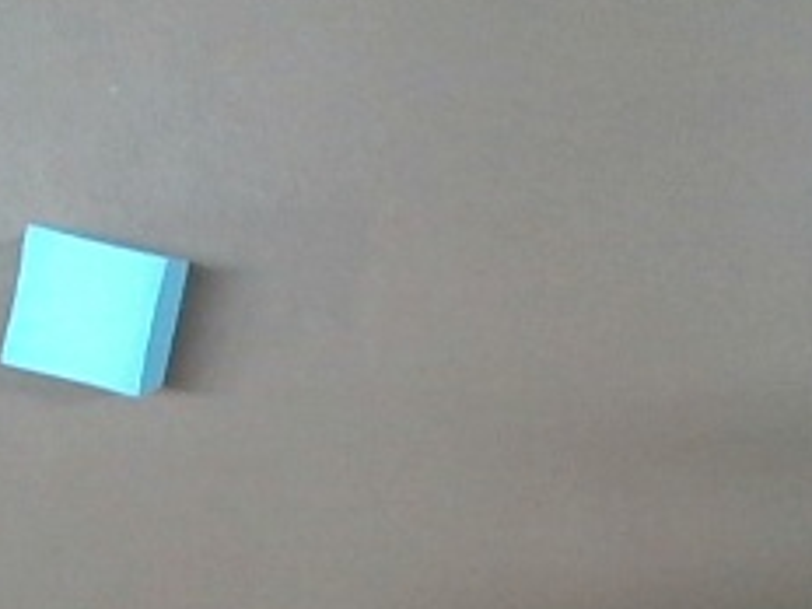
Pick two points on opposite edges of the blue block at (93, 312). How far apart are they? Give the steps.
Real span ≈ 5.8 cm
Edge pixels: (77, 379), (110, 243)
Span in pixels = √((110 - 77)² + (379 - 243)²) = 140 px
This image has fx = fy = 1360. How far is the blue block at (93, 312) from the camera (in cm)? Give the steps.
Depth = focal length × real span / span in pixels = 1360 × 5.8 / 140 = 56.3 cm
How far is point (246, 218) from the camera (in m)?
0.618
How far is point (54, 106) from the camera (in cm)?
61.2
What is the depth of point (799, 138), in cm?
60.6
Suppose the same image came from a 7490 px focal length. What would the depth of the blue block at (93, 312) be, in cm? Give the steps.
Depth = focal length × real span / span in pixels = 7490 × 5.8 / 140 = 310.3 cm
